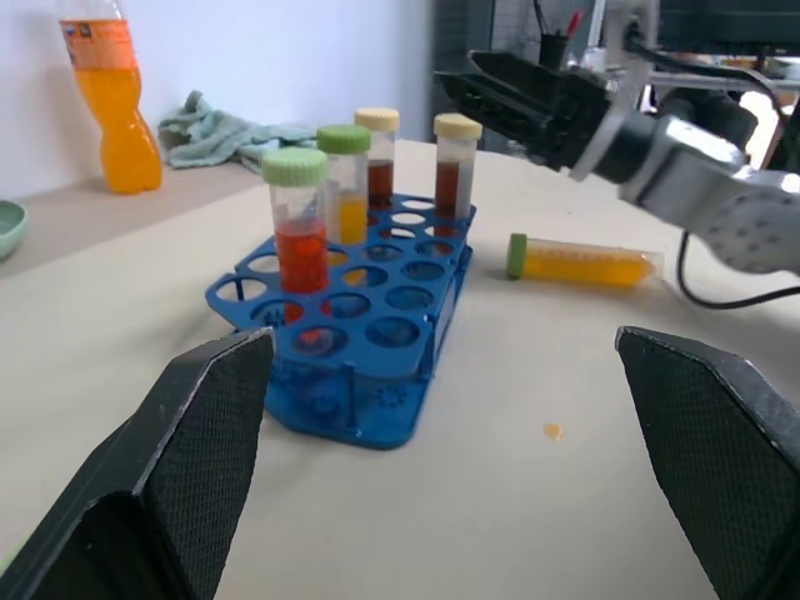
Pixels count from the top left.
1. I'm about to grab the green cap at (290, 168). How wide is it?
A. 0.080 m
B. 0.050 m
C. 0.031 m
C. 0.031 m
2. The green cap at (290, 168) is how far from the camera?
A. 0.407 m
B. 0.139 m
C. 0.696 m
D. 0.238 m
D. 0.238 m
